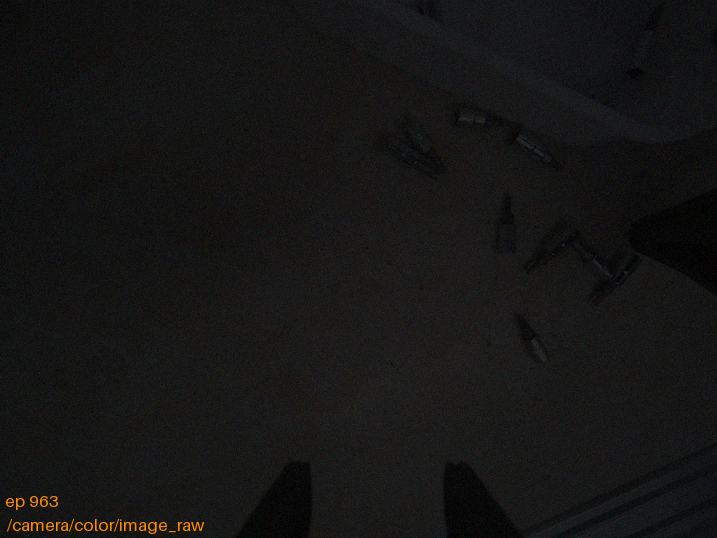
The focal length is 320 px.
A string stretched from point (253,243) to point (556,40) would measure 8.4 inches.
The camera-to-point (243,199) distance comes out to 7.8 inches.
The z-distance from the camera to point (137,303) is 8.0 inches.
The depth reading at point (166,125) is 7.5 inches.
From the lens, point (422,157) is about 7.6 inches away.
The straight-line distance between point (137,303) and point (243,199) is 3.6 inches.
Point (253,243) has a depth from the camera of 7.9 inches.
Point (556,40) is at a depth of 7.6 inches.
